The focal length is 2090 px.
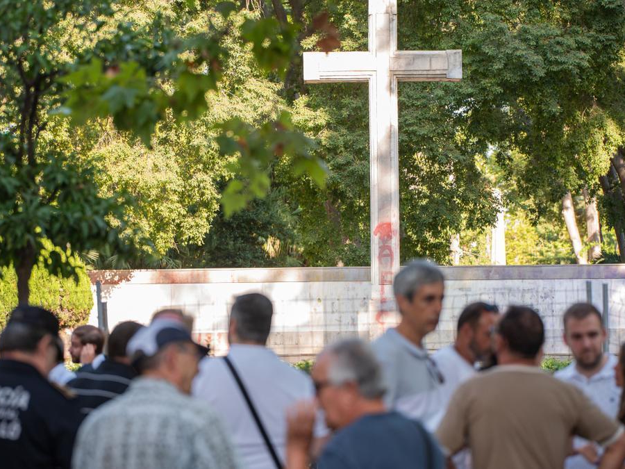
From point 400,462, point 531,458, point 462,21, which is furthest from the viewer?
point 462,21

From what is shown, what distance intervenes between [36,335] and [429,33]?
44.3 m

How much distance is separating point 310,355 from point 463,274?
13.0 feet

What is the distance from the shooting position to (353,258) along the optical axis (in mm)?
54433

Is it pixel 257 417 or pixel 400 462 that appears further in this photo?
pixel 257 417

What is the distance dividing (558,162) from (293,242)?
2197cm

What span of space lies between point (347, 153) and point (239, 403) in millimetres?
41738

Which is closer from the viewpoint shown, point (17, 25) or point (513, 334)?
point (513, 334)

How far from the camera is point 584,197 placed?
249 feet

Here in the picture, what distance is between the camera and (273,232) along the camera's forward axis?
75444 millimetres

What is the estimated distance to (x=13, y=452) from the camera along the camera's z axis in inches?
327

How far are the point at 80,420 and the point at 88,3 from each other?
19.3ft

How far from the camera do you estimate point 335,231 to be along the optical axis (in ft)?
183

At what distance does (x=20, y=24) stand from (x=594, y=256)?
203 ft

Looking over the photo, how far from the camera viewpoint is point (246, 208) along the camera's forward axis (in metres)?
68.5

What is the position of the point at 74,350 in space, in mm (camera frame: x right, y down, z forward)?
(-1564, 763, 13726)

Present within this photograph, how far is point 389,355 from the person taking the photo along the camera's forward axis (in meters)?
8.92

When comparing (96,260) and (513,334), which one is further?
(96,260)

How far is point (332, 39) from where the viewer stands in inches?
391

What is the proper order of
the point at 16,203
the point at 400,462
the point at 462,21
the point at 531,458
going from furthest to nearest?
the point at 462,21 → the point at 16,203 → the point at 531,458 → the point at 400,462

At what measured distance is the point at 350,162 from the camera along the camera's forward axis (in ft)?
166

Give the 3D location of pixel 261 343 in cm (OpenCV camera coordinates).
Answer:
(-22, 48, 911)

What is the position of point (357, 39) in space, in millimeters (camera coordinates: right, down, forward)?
(1084, -4723, 50496)
